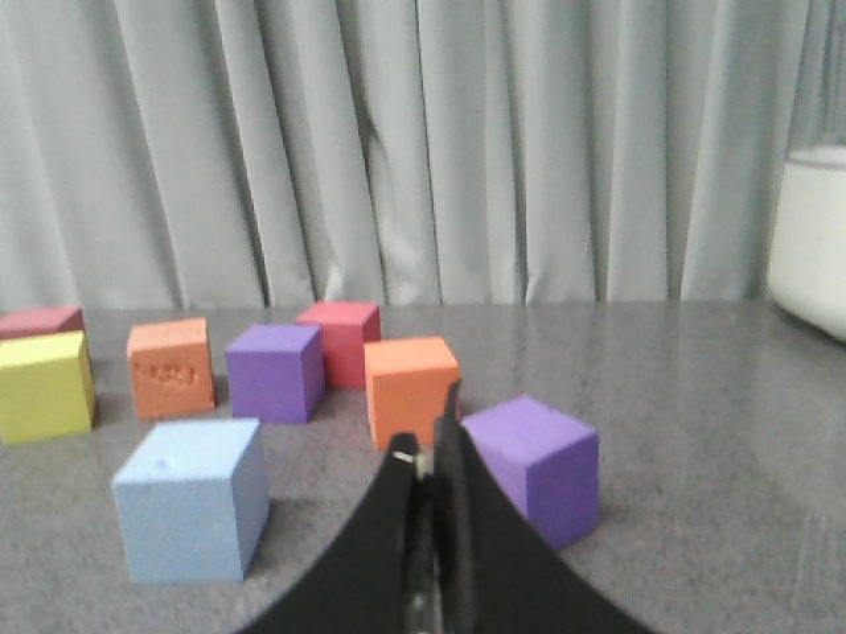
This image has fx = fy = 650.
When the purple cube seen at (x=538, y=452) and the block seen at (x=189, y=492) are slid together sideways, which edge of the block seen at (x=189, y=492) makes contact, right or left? Right
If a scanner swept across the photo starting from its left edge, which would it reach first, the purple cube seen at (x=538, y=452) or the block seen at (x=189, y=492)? The block
